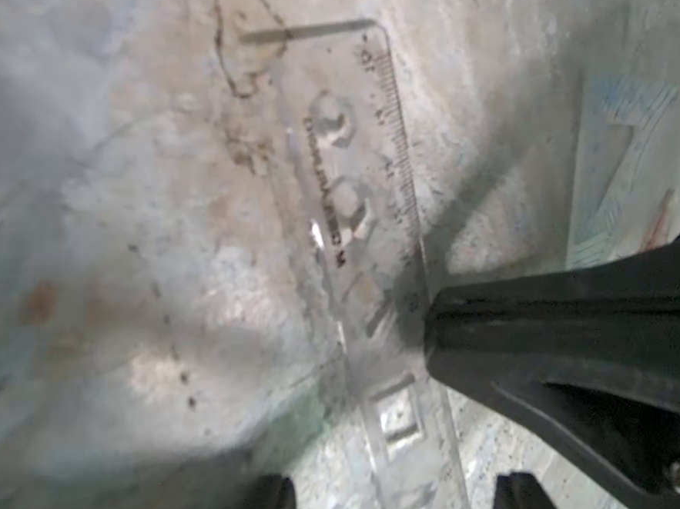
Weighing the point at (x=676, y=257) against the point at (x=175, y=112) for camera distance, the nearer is the point at (x=175, y=112).
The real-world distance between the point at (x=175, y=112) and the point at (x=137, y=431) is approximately 4.5 centimeters.
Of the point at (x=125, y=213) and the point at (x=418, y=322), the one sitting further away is the point at (x=418, y=322).
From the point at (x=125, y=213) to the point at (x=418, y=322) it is 7.0 centimeters.
